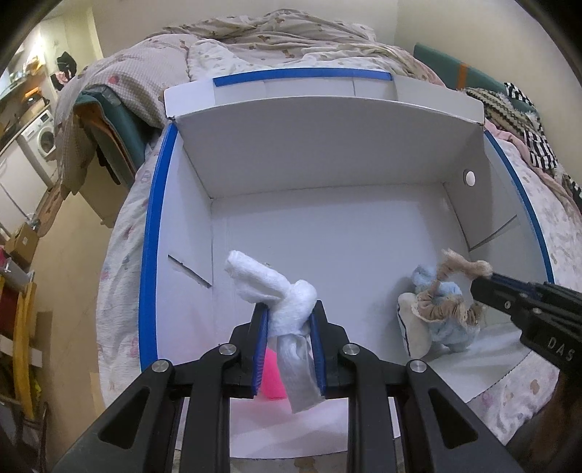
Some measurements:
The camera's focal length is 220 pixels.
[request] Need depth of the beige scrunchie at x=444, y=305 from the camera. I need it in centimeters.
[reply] 14.8
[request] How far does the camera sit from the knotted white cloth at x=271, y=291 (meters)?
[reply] 0.108
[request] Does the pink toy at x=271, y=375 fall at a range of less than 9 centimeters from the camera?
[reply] no
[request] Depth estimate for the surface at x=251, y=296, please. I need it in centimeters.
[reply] 11.0
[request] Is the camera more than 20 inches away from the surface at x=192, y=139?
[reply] no
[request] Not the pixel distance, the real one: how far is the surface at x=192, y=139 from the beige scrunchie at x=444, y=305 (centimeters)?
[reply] 25.6
